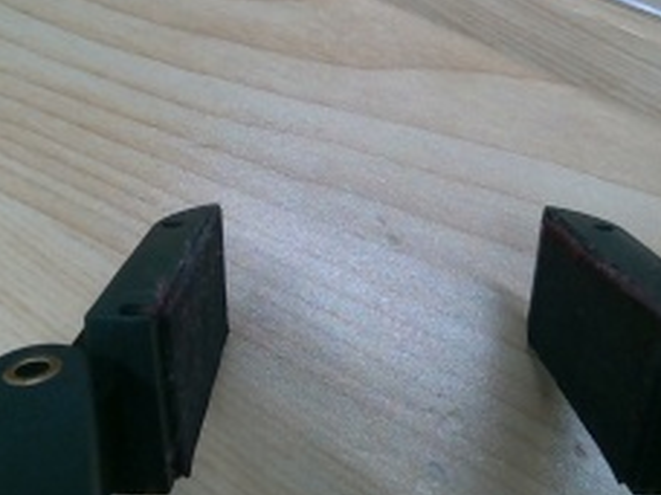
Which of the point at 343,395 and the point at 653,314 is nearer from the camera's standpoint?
the point at 653,314

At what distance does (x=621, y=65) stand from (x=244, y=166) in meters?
0.087

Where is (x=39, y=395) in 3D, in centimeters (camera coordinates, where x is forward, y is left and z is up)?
(6.1, 2.8, -1.4)

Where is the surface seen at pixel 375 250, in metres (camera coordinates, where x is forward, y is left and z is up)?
(0.118, -0.008, 0.000)

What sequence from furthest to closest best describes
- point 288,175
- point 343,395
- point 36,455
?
point 288,175 → point 343,395 → point 36,455

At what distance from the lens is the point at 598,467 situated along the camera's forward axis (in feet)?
0.328

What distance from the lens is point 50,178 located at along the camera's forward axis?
0.125 meters

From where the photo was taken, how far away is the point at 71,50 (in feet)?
0.462

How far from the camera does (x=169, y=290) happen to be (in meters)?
0.071

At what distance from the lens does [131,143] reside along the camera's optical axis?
0.129 meters

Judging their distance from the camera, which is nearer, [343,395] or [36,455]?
[36,455]

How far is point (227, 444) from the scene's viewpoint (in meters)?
0.102

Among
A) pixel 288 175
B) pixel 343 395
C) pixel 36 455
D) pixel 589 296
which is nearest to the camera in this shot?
pixel 36 455

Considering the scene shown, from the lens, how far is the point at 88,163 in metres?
0.127

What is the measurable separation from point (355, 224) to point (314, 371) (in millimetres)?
30

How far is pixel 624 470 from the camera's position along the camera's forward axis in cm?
7.5

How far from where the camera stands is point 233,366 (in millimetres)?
108

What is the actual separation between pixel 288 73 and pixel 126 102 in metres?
0.035

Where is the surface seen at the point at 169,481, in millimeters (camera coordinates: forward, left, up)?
(72, 18, -27)

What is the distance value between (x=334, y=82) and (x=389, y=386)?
0.067 metres

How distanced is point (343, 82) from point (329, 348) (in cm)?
6.0

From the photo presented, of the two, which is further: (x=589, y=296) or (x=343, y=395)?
(x=343, y=395)

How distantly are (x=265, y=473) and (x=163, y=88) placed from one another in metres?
0.083
